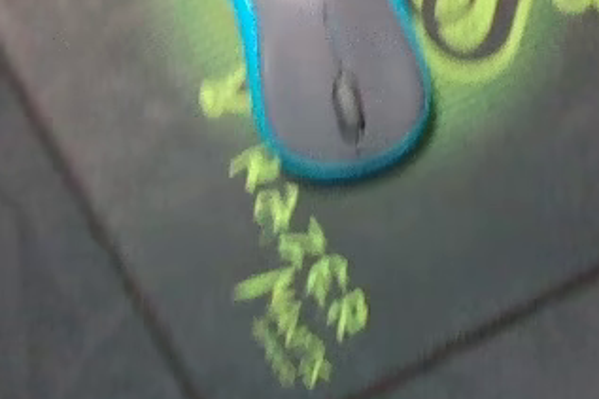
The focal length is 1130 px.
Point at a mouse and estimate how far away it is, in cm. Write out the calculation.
Pixel: (335, 59)
Edges: (244, 53), (407, 4)
Apparent span = √((407 − 244)² + (53 − 4)²) = 170 px
True span ≈ 5.4 cm
Depth = focal length × true span / apparent span = 1130 × 5.4 / 170 = 35.9 cm
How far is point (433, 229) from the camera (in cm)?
39.2
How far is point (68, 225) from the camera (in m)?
0.391
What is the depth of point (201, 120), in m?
0.390
